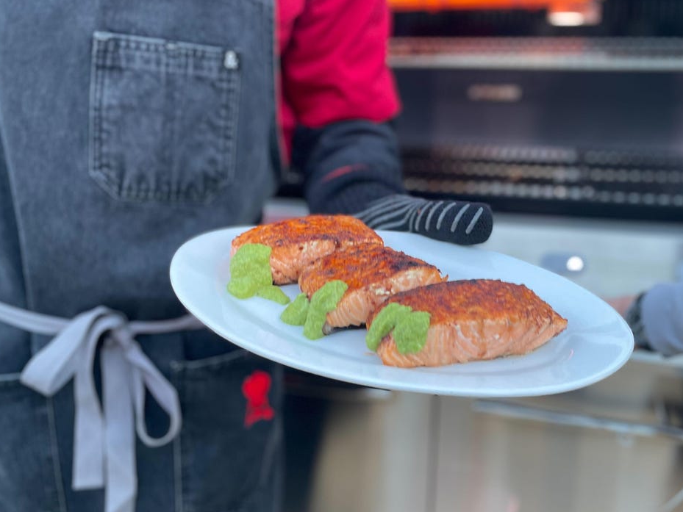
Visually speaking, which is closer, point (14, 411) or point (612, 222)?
point (14, 411)

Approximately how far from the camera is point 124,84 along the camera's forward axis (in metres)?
0.81

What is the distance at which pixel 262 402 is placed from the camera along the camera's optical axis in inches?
40.4

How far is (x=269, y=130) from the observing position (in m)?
0.95

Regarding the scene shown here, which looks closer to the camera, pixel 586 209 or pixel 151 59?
pixel 151 59

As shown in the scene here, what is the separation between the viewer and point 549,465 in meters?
1.31

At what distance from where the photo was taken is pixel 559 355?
1.95ft

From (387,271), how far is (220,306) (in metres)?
0.19

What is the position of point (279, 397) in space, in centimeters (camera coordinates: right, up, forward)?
(-11, -24, 110)

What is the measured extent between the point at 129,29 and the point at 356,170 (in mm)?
344

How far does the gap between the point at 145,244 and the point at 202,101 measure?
0.20 meters

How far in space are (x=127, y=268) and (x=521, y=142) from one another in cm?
132

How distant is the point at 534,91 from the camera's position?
180 cm

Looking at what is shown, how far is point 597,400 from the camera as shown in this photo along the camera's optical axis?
1.25m

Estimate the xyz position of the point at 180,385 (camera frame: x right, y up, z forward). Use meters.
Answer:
(-0.23, -0.19, 0.94)

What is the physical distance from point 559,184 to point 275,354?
1122mm

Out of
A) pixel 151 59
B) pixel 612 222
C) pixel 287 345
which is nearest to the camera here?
pixel 287 345

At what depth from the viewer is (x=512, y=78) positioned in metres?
1.81

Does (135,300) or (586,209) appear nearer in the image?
(135,300)

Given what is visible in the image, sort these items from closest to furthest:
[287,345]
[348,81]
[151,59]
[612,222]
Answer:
[287,345] < [151,59] < [348,81] < [612,222]

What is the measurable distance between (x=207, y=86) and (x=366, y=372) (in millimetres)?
484

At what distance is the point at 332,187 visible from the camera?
0.94 meters

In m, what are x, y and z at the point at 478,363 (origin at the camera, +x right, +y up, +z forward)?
(0.13, -0.10, 0.62)
